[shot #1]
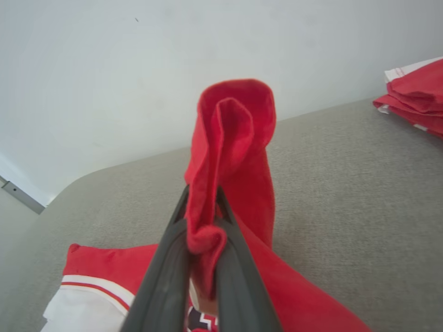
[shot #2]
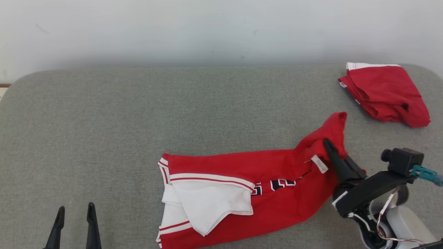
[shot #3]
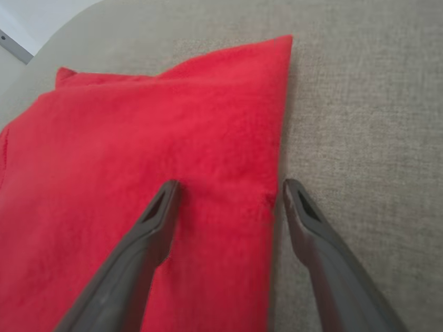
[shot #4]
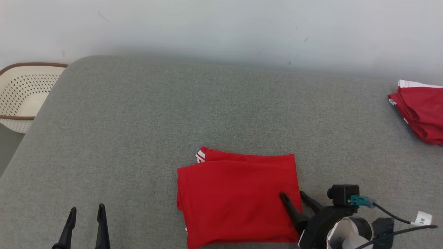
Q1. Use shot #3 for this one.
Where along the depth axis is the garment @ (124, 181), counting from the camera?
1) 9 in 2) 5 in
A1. 2

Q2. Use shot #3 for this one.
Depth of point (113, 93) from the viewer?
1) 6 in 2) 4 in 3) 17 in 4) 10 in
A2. 1

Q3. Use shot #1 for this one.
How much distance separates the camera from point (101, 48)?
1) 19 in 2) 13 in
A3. 1

